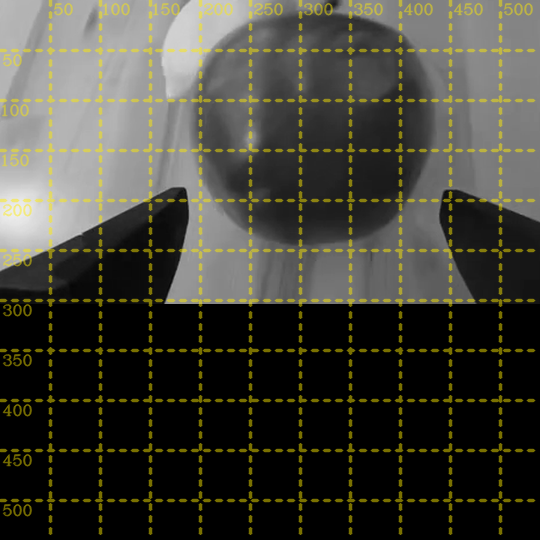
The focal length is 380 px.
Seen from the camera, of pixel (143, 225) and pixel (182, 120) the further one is pixel (182, 120).
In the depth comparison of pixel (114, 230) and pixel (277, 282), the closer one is pixel (114, 230).
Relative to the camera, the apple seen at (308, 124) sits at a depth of 8.3 centimeters.
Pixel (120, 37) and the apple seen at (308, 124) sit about 18.1 centimeters from each other.
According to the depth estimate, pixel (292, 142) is 8.3 centimeters from the camera.
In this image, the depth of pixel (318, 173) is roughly 8.4 centimeters.
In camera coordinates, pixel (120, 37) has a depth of 22.2 centimeters.
